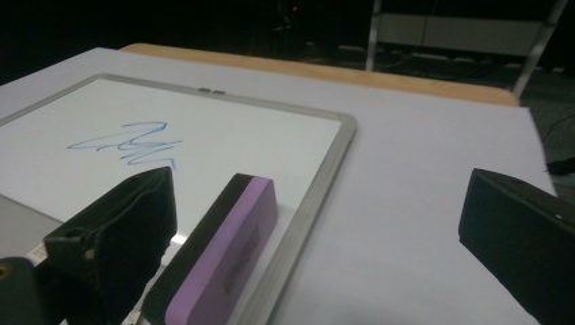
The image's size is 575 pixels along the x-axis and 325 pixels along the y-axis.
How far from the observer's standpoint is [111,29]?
1161mm

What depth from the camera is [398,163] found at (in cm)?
30.2

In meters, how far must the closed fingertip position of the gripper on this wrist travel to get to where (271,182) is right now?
0.109

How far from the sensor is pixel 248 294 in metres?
0.200

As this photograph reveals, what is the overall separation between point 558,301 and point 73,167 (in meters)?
0.383

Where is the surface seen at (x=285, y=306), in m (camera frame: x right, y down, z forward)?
(-0.001, 0.098, 0.198)

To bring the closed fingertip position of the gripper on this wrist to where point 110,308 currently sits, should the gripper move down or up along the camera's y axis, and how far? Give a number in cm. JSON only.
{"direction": "down", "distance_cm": 2.3}

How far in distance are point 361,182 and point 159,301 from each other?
19.9cm

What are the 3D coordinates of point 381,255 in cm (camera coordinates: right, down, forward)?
(7.2, 7.1, 22.4)

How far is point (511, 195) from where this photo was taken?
72 mm

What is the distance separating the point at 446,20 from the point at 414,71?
1.318 ft

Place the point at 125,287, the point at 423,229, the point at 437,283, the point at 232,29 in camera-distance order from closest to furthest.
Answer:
the point at 125,287
the point at 437,283
the point at 423,229
the point at 232,29

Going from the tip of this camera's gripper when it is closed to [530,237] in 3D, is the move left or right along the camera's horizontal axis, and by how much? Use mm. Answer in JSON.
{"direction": "right", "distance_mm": 47}

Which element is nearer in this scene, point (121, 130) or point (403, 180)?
point (403, 180)

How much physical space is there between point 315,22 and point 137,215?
6.534 ft

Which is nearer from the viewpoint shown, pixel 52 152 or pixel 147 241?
pixel 147 241

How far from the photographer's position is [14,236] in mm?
238

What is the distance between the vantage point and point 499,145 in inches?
12.34

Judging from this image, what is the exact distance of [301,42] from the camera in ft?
6.652

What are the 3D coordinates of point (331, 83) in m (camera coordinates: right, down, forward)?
(0.067, -0.119, 0.445)

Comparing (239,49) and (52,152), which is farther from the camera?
(239,49)

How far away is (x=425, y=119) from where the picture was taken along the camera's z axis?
1.177 feet

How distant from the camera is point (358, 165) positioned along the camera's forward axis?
0.302 meters

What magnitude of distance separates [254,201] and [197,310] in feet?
0.242

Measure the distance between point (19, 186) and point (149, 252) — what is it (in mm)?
326

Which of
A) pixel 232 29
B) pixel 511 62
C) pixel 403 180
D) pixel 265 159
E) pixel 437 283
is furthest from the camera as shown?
pixel 232 29

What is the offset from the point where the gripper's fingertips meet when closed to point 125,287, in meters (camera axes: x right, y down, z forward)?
(-0.044, 0.021, -0.048)
